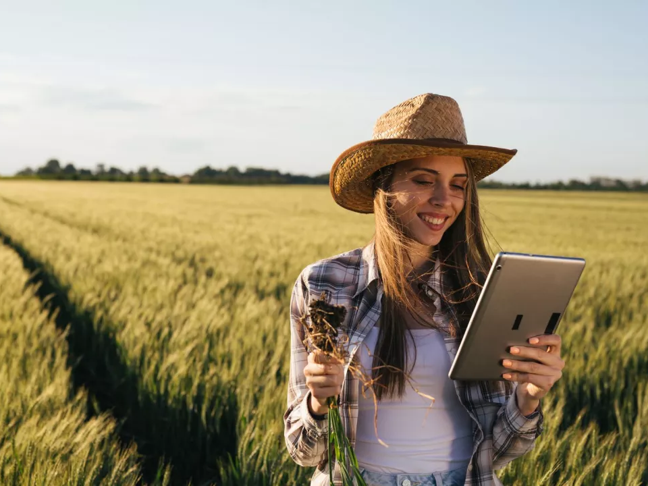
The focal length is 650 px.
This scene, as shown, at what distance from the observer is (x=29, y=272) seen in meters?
7.71

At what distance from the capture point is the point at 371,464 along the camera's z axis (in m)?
1.55

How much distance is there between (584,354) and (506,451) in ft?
9.61

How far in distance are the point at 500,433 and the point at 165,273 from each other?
5100 millimetres

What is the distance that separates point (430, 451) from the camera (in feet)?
4.99

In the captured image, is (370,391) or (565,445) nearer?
(370,391)

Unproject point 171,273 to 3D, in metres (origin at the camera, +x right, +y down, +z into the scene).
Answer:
(-1.40, 0.28, 5.97)

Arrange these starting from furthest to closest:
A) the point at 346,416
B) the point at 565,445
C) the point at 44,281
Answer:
the point at 44,281 → the point at 565,445 → the point at 346,416

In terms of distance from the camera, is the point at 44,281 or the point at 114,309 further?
the point at 44,281

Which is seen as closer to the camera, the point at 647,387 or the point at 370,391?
the point at 370,391

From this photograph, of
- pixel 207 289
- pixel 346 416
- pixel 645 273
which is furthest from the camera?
pixel 645 273

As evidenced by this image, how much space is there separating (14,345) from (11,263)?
311 centimetres

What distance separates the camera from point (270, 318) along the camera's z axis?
4.10 metres

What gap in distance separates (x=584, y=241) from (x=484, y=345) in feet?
48.5

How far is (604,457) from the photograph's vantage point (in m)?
2.46

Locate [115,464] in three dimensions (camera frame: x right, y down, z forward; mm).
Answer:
(-703, 750, 2200)

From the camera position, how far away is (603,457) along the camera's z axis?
2.43 m

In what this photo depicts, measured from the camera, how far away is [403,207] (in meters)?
1.62

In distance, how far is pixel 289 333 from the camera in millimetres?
3831

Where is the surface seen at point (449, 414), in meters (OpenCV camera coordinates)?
(0.30, 0.42, 1.55)

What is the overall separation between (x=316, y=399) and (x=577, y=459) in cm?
144

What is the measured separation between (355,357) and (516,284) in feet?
1.38

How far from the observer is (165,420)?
3122 mm
